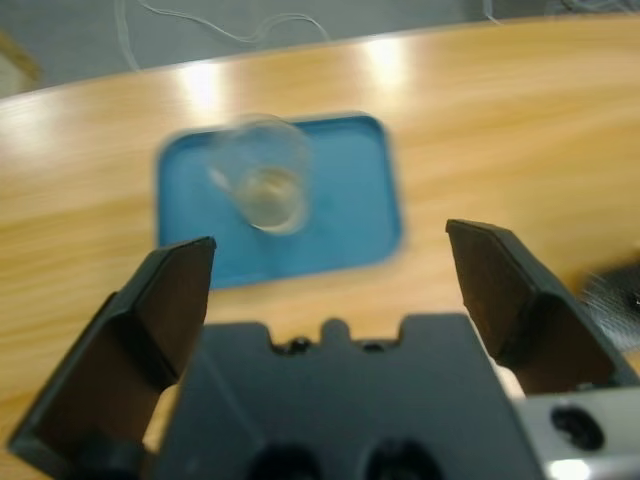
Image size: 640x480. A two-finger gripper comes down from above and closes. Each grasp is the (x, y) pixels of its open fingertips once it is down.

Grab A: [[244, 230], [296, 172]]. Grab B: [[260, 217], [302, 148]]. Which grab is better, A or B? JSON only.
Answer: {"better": "A", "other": "finger_hits_object"}

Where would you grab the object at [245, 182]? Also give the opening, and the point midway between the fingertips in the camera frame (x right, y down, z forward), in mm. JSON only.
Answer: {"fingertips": [[225, 210], [310, 185]], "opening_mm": 88, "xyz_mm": [-58, -62, 298]}

